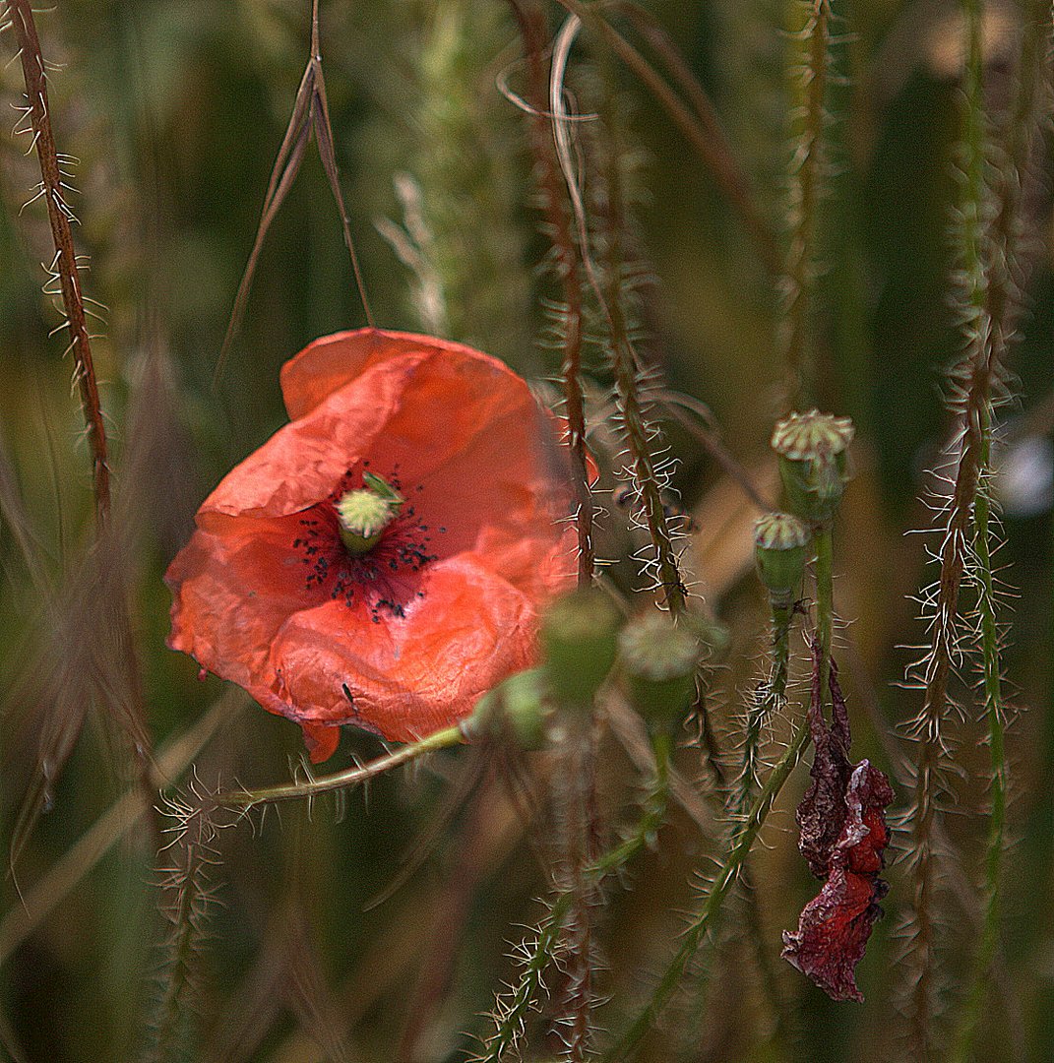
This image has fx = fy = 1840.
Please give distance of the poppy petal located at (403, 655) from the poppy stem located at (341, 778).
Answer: 48 mm
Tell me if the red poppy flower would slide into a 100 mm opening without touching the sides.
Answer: Yes
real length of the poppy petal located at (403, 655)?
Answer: 41 mm
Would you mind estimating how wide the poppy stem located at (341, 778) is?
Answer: 2 mm
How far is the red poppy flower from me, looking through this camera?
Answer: 298 mm
